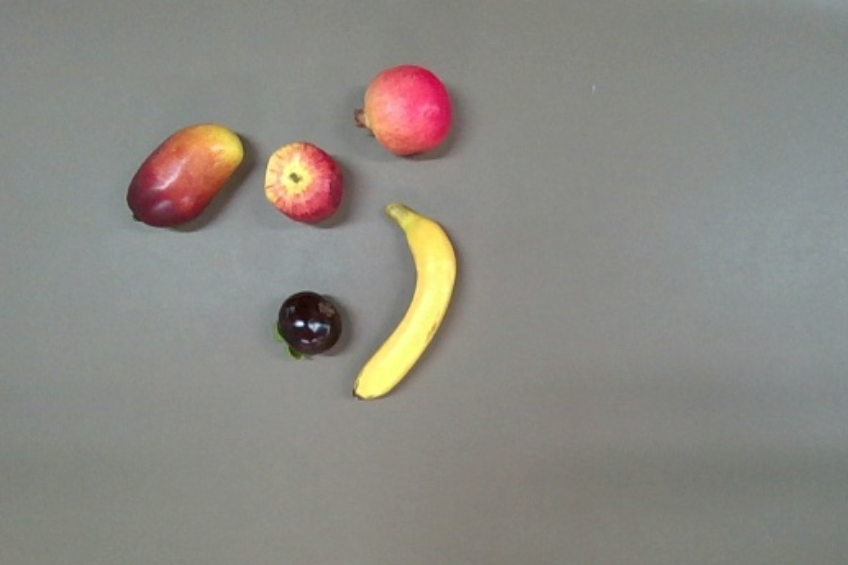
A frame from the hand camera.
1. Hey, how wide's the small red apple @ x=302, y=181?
69 millimeters
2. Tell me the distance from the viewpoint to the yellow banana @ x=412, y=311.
600 millimeters
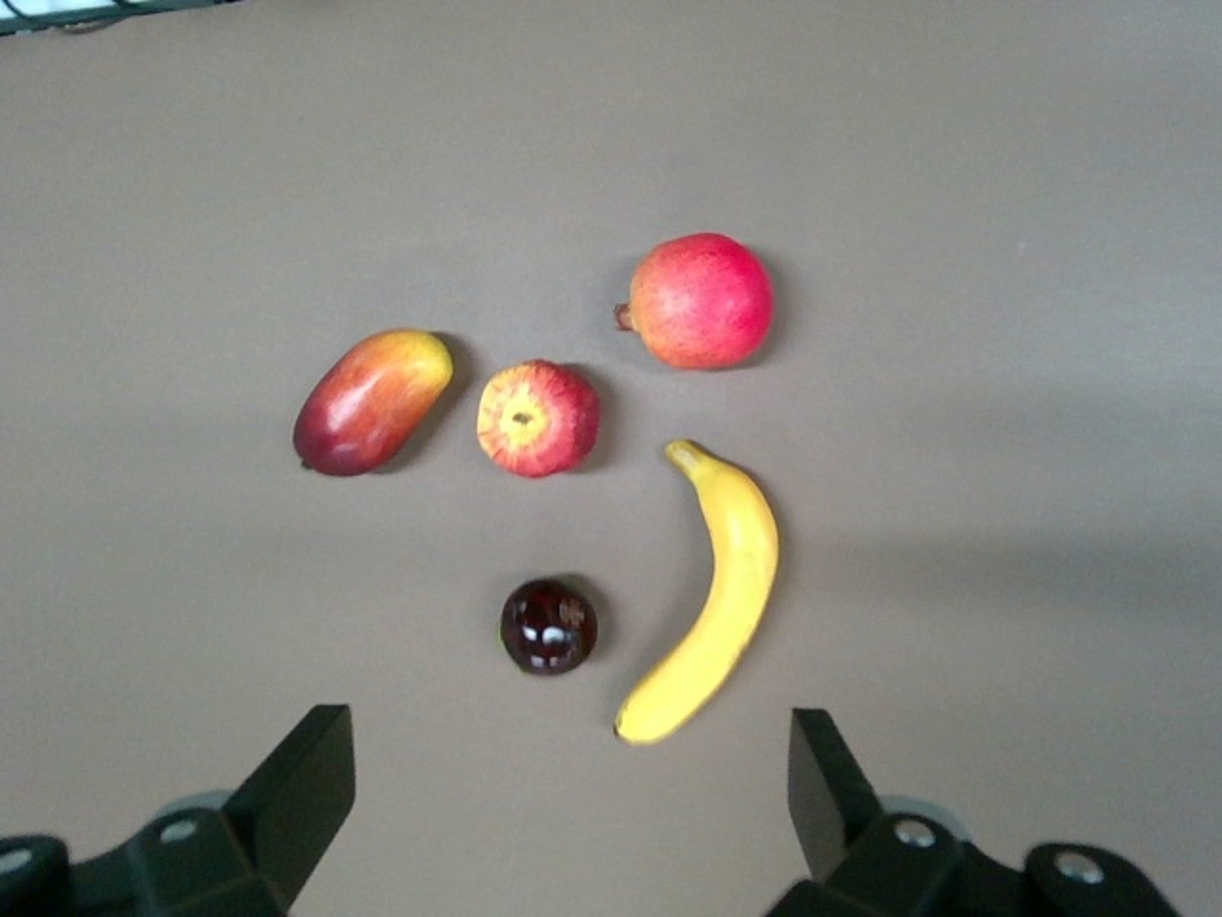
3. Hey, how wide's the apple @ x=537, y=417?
69 millimeters
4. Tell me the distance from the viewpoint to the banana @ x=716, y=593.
430 millimeters
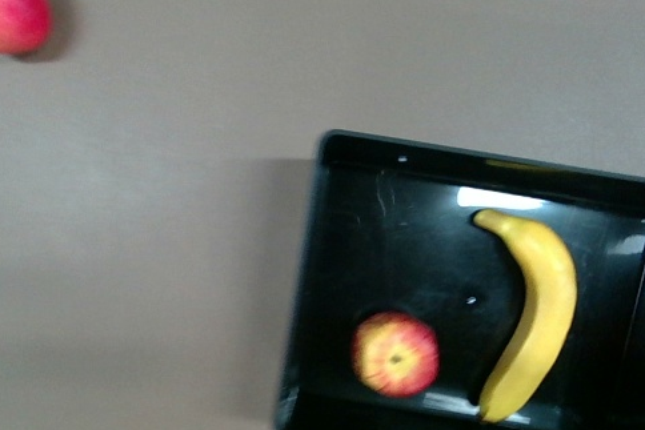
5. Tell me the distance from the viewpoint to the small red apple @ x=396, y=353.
422 millimeters
